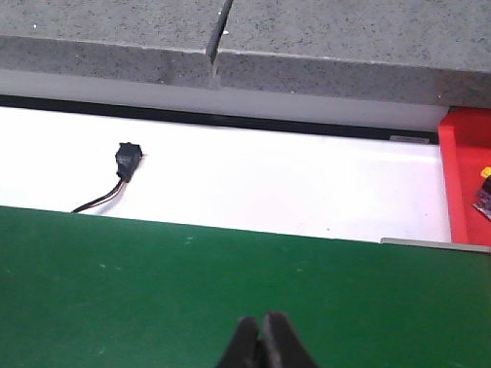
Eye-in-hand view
Along the gripper's pointing direction, would the red tray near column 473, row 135 lie beyond a 9 inches advance? Write 1 for yes and 0 for no. -> 1
How far must I translate sideways so my jaws align with the red tray? Roughly is fine. -> right 8 inches
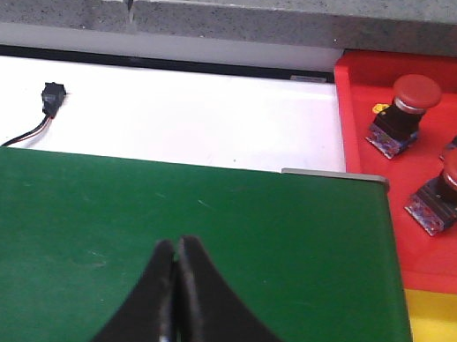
Along the gripper's pointing direction, would the red tray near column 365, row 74 lie beyond a 7 inches advance? Write 1 for yes and 0 for no. -> 1
How far must I translate sideways so my jaws align with the red tray? Roughly is fine. -> right 8 inches
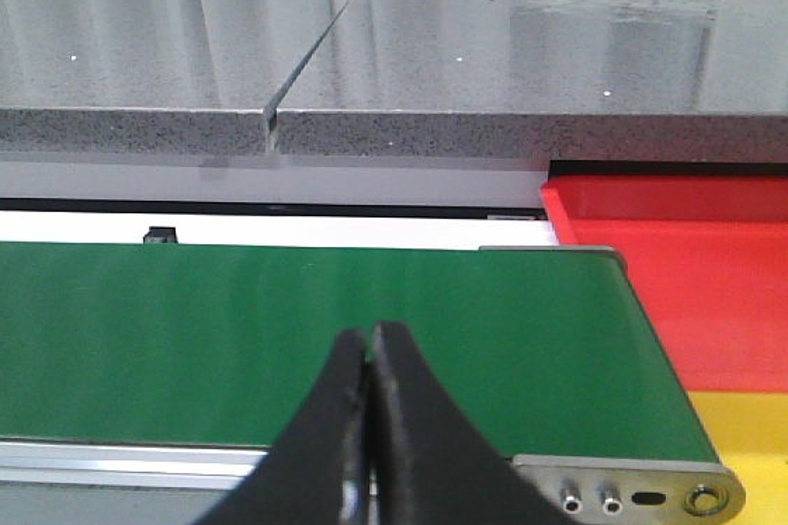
Along the gripper's pointing direction, would the green conveyor belt lie beyond a 3 inches advance? Write 1 for yes and 0 for no. -> 1
How far must I translate sideways so my jaws align with the green conveyor belt? Roughly is fine. -> left 4 inches
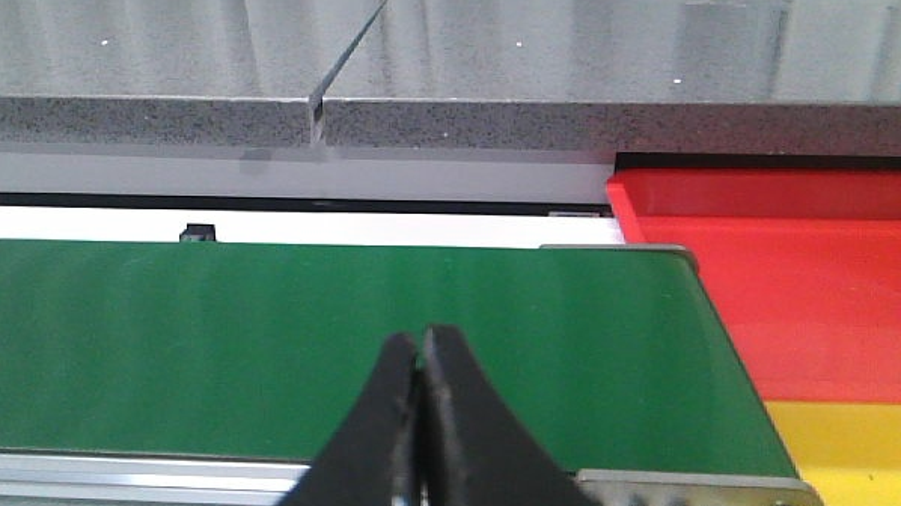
Along the gripper's pointing direction, would the yellow tray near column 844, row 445 lie beyond a 18 inches advance? Write 1 for yes and 0 for no. -> 0
How far must I translate sideways so my jaws align with the green conveyor belt? Roughly is fine. -> left 3 inches
